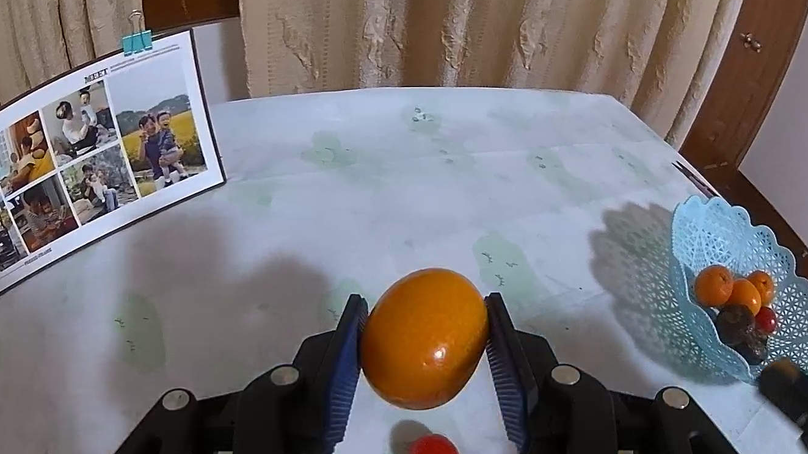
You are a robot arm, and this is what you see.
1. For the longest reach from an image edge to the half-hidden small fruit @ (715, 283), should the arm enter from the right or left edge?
left
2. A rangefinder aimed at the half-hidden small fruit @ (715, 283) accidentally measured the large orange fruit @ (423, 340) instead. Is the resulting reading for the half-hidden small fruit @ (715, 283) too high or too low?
too low
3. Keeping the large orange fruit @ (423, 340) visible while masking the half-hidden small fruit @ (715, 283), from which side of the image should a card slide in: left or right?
right
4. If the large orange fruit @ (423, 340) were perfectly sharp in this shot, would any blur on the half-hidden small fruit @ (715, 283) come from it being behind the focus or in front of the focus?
behind the focus
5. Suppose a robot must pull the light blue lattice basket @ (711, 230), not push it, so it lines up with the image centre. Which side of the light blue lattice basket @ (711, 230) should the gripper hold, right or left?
left
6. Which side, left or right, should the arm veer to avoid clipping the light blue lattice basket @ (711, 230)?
left
